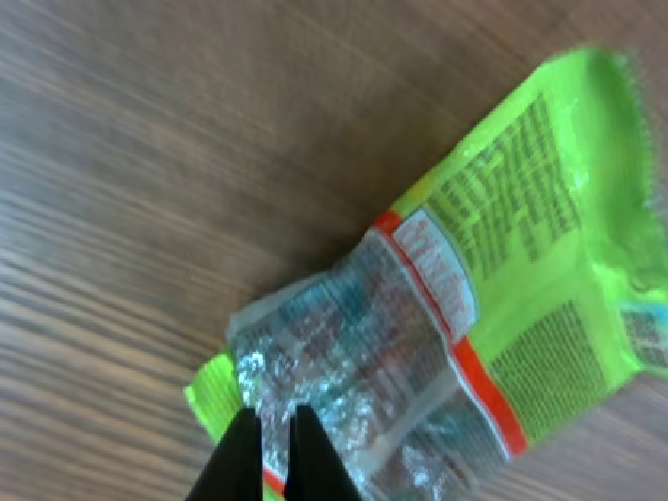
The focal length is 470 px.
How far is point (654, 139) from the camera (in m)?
0.17
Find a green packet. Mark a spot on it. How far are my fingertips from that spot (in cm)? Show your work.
Where the fingertips would meet: pixel (273, 430), depth: about 9.5 cm
Green packet: pixel (507, 297), depth: about 15.3 cm
Ahead = object depth - fingertip depth = 15.3 - 9.5 = 5.8 cm
Right of the fingertips: about 7.6 cm
Down from the fingertips: about -2.2 cm
Distance = sqrt(ahead^2 + right^2 + down^2) = sqrt(5.8^2 + 7.6^2 + (-2.2)^2) = 9.8 cm
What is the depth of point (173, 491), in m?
0.19
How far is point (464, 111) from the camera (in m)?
0.15
